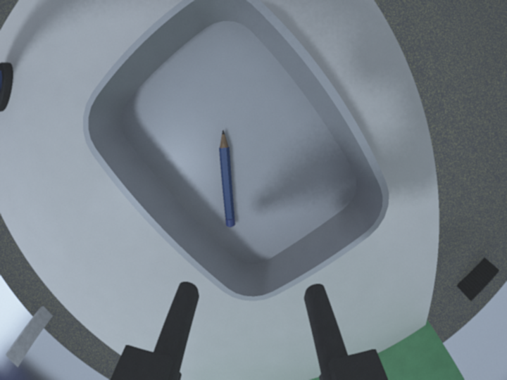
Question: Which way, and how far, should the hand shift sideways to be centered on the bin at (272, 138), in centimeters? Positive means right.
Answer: 1.7

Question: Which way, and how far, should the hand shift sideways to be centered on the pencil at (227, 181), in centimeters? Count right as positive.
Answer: -2.3

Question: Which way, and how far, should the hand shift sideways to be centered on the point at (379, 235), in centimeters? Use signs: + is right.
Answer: 15.9

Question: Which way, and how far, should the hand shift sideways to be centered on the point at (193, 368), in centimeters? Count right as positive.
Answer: -13.8

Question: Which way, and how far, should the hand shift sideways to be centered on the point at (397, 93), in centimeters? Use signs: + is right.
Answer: 15.4

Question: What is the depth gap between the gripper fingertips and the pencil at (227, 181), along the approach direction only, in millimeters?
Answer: 90

